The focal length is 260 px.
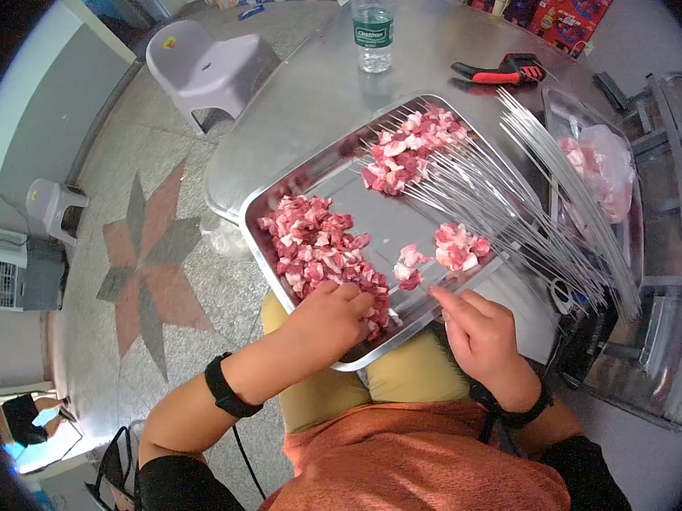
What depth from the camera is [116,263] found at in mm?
1141

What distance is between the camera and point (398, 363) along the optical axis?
0.366 m

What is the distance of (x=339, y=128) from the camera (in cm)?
38.2

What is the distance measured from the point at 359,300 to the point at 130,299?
55.39 inches

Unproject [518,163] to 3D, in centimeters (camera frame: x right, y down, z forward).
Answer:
(30.7, -16.5, 36.0)

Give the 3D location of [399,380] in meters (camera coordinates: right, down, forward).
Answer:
(0.090, 0.196, 0.368)

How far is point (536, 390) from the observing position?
197 mm

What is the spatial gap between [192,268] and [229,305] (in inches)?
9.60

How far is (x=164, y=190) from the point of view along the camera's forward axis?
1082 mm

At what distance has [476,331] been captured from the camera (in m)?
0.196

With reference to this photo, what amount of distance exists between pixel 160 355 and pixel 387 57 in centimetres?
140.1

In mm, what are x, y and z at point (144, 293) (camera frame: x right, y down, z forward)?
(-993, 184, 1035)

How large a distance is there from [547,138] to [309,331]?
426 mm

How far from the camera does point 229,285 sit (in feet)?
3.042

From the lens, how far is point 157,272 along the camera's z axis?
1.028 metres

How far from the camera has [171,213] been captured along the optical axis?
104.0 cm
